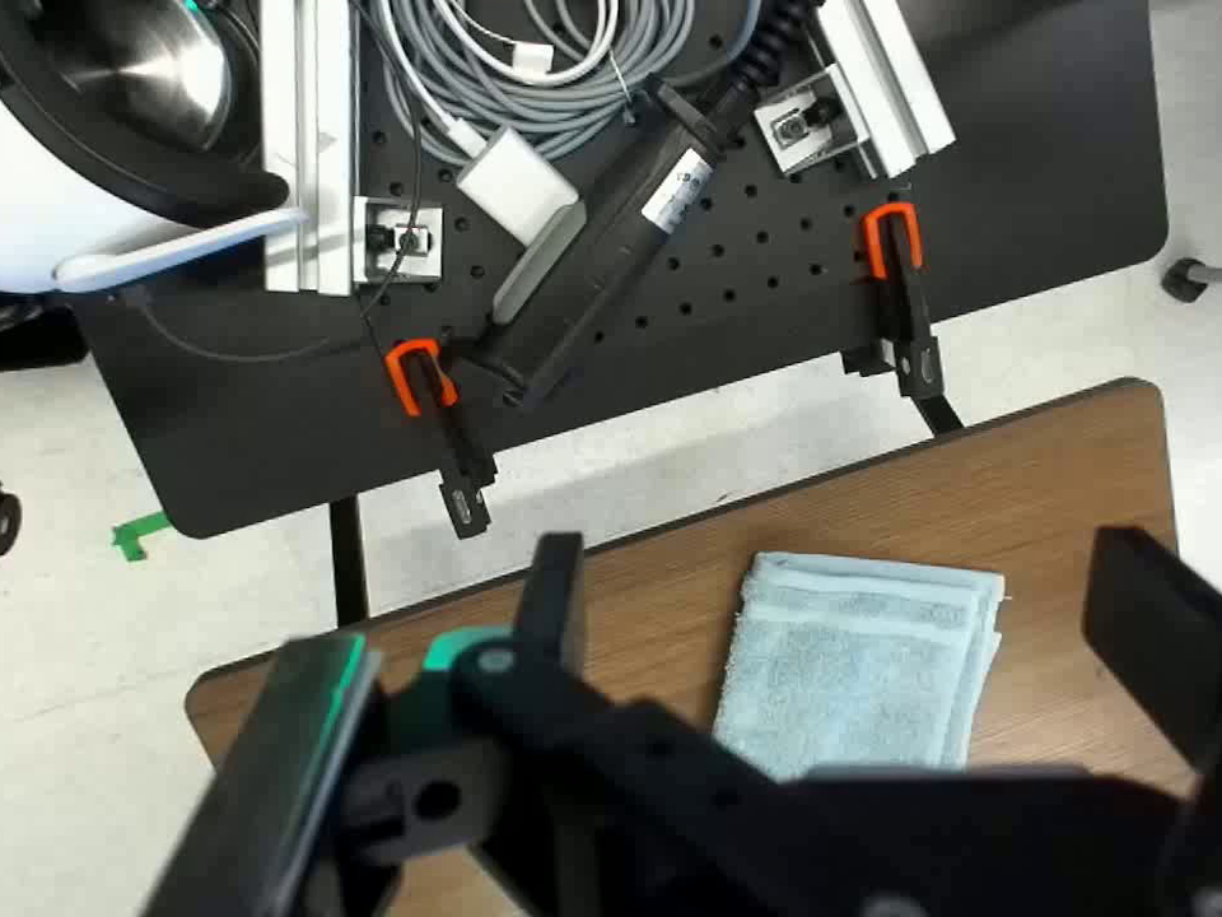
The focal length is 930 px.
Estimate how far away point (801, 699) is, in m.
0.602
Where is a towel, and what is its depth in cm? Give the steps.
Position in the image: (852, 669)
Edge pixels: (726, 658), (983, 685)
Size in the image = sqrt((983 - 726)^2 + (685 - 658)^2) = 258 px
Real size: about 17.8 cm
Depth = focal length * real size / size in the image = 930 * 17.8 / 258 = 64.2 cm
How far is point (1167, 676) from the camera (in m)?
0.135
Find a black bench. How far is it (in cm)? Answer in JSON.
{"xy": [737, 317], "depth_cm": 53.3}
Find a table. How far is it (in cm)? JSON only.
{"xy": [1054, 470], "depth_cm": 59.8}
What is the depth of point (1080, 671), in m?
0.643
